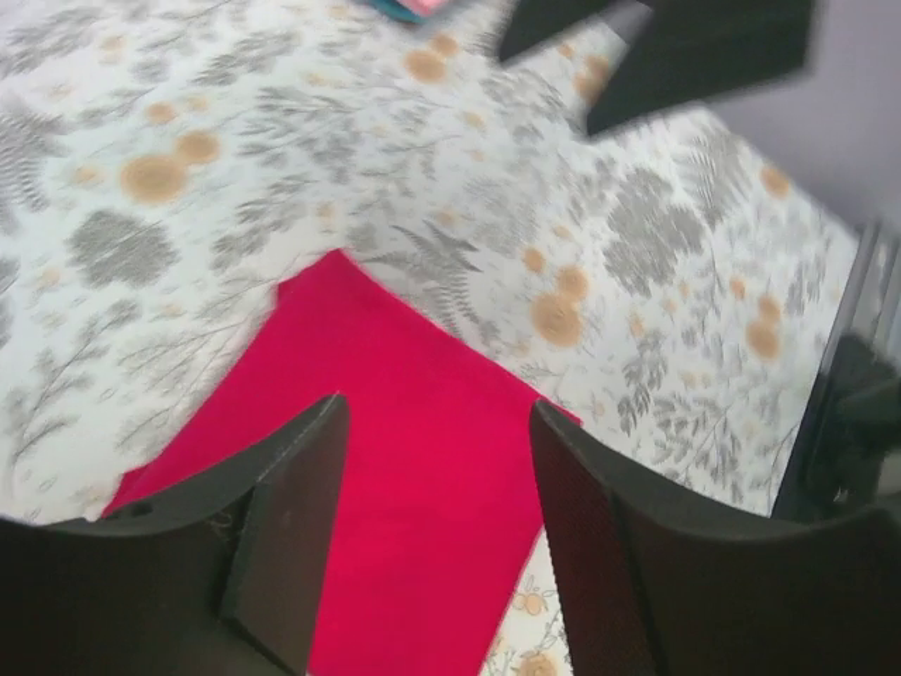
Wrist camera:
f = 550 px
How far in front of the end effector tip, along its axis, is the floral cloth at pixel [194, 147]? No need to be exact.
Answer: roughly 28 centimeters
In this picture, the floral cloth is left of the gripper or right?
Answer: left
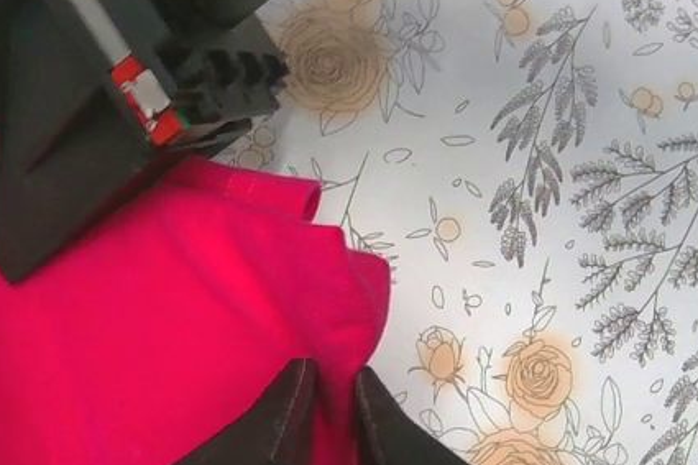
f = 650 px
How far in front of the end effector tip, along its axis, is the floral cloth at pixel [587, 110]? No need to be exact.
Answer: roughly 14 centimeters
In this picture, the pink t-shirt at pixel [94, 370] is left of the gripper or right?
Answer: left
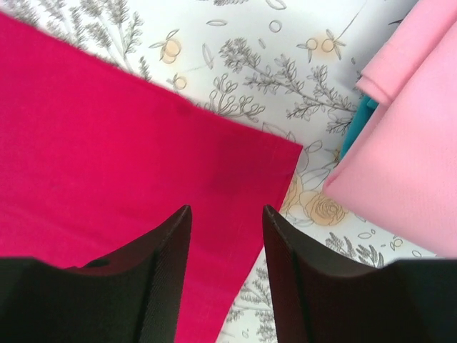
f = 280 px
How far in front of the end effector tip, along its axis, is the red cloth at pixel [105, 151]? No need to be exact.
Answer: roughly 5 centimeters
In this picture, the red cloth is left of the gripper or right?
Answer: left
